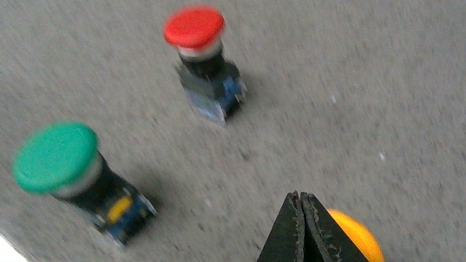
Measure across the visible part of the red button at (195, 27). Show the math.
True size ≈ 3.5 cm
Opposite edges: (164, 27), (222, 27)
Apparent size = 222 − 164 = 58 px
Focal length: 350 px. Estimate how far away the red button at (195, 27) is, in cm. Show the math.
Depth = focal length × true size / apparent size = 350 × 3.5 / 58 = 21.1 cm
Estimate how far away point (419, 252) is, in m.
0.189
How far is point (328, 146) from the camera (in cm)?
23.8
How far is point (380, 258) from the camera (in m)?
0.117
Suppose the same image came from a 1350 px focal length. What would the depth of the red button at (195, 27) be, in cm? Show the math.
Depth = focal length × true size / apparent size = 1350 × 3.5 / 58 = 81.5 cm
